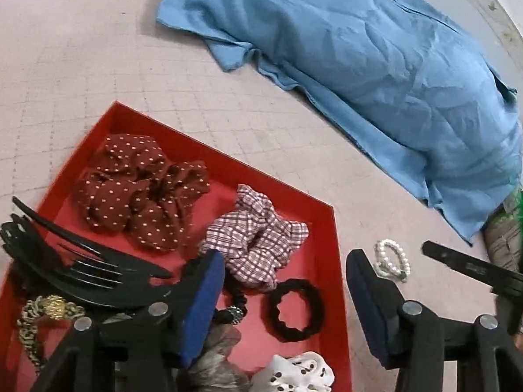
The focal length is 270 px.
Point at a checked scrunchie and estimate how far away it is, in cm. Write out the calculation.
Position in the image: (257, 242)
Edges: (220, 216), (287, 264)
Size in the image = √((287 - 220)² + (264 - 216)²) = 82 px
True size ≈ 6.6 cm
Distance = focal length × true size / size in the image = 270 × 6.6 / 82 = 21.7 cm
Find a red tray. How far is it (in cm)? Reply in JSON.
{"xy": [334, 242], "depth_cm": 25.4}
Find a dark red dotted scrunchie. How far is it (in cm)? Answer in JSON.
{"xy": [139, 193], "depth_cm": 15.7}
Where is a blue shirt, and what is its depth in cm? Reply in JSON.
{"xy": [355, 43], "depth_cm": 44.7}
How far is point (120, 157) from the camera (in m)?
0.165
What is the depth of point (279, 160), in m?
0.335
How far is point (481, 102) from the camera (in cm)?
49.3
